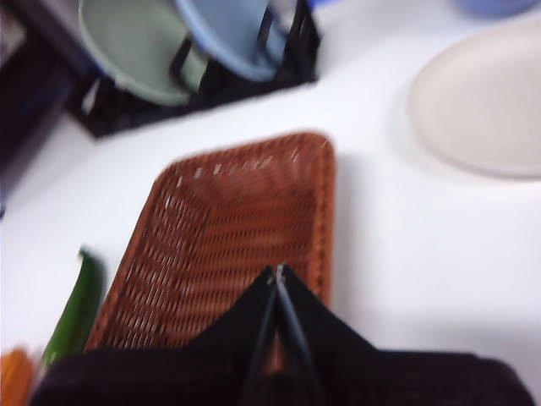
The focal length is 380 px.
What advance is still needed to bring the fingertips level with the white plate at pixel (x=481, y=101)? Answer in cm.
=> I'd say 26.5 centimetres.
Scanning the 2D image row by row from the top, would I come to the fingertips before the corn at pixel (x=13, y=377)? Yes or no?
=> Yes.
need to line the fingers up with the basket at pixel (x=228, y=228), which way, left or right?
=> That's left.
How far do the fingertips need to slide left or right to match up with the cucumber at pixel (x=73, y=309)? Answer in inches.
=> For the cucumber at pixel (x=73, y=309): 7.6 inches left.
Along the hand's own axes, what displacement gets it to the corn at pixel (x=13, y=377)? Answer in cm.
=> In the gripper's frame, the offset from the fingertips to the corn at pixel (x=13, y=377) is 24.1 centimetres left, 20.4 centimetres down and 15.1 centimetres forward.
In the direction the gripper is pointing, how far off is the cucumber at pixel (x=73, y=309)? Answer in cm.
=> Close to 19.0 centimetres.
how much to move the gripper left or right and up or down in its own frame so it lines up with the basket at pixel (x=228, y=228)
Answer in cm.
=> Move the gripper 4.9 centimetres left and 9.3 centimetres down.
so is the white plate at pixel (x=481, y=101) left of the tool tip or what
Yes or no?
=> No.
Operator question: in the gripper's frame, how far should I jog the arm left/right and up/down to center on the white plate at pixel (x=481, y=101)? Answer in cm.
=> You'd move 19.8 centimetres right and 2.8 centimetres up.
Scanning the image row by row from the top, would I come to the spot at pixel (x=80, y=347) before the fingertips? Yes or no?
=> No.
